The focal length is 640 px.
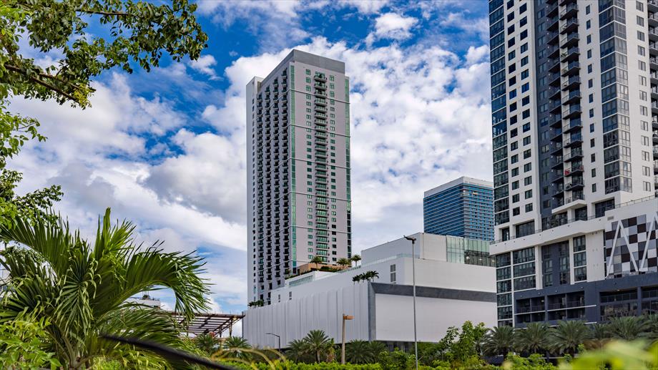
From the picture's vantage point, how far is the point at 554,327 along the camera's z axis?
6881 cm

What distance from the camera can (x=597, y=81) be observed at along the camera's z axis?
71.3 m

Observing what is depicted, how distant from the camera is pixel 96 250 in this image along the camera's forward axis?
5230 mm

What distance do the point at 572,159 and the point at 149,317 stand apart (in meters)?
73.7

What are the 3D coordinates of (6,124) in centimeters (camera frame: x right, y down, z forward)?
(-296, -56, 587)

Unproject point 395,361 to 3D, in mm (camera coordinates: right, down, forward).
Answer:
(5064, 13521, 49000)

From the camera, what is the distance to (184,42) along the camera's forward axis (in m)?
7.00

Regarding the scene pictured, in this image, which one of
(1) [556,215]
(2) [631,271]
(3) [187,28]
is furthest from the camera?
(1) [556,215]

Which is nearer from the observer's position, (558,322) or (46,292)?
(46,292)

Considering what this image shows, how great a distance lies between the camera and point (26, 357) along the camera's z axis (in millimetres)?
4234

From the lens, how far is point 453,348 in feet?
177

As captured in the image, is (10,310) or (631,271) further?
(631,271)

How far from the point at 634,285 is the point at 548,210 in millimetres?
15940

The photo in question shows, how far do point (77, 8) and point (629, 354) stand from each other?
22.8 feet

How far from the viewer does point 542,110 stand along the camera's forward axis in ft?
255

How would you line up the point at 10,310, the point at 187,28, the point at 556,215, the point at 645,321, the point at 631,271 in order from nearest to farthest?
the point at 10,310 → the point at 187,28 → the point at 645,321 → the point at 631,271 → the point at 556,215

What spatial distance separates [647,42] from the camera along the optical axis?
72.2 metres

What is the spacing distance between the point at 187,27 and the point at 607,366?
33834mm

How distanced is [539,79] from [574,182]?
14117 mm

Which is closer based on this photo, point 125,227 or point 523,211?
point 125,227

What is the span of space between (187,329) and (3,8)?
117 inches

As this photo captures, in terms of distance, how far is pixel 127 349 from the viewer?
491 centimetres

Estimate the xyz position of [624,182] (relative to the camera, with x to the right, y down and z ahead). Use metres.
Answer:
(30.98, -0.30, 67.06)
